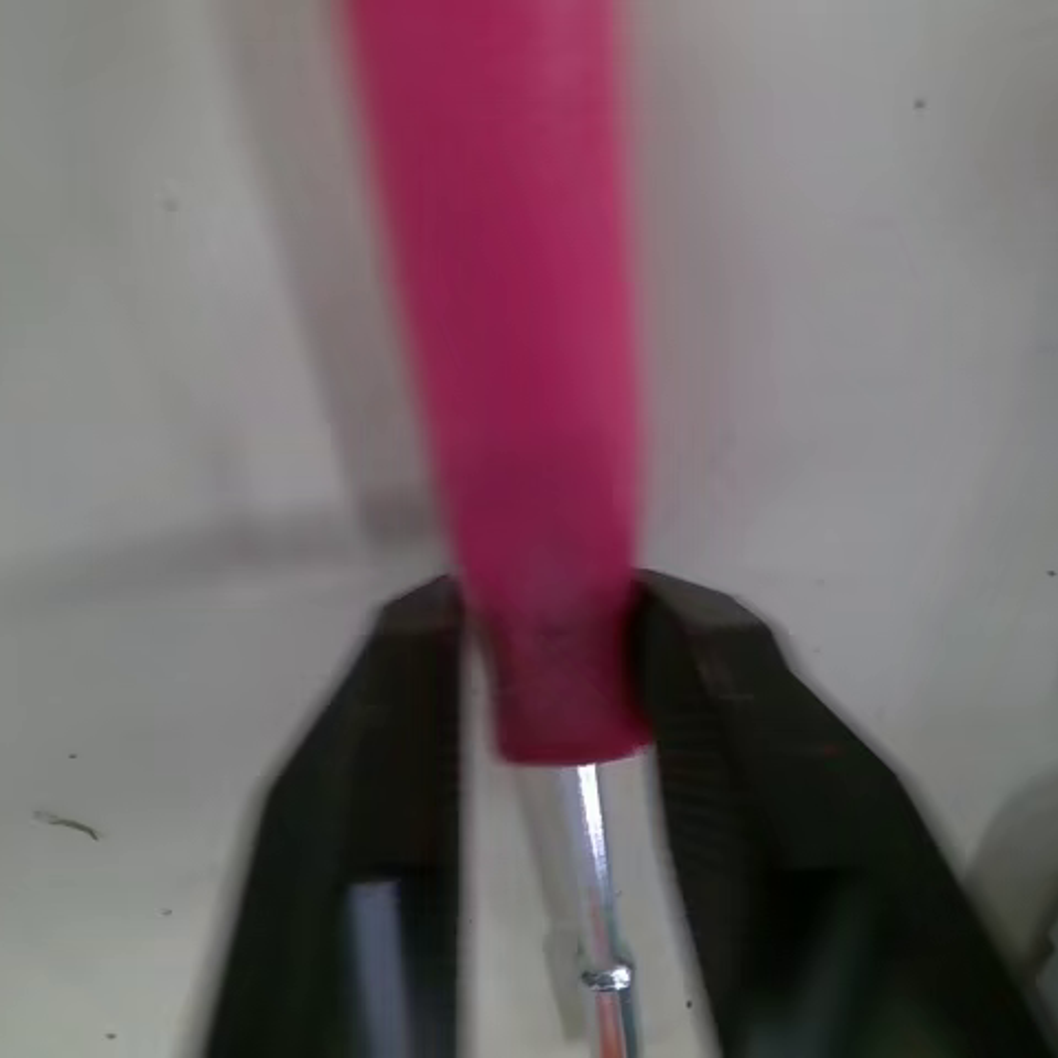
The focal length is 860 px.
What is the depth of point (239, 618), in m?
0.106
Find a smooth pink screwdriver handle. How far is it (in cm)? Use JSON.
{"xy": [488, 93], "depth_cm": 6.7}
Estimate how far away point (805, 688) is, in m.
0.072
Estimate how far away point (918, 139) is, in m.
0.077
